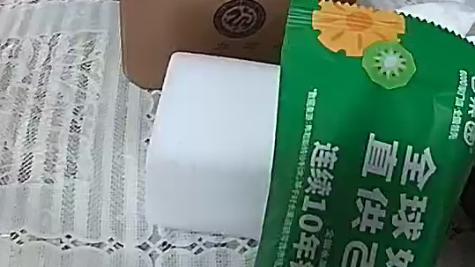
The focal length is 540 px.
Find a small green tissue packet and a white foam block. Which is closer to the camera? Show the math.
Small green tissue packet: at (384, 97), depth ≈ 11.8 cm
White foam block: at (212, 132), depth ≈ 14.7 cm
Comparison: 11.8 < 14.7
Closer: small green tissue packet
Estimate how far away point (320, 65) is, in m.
0.121
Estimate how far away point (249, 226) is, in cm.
16.0
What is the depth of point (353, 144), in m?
0.115
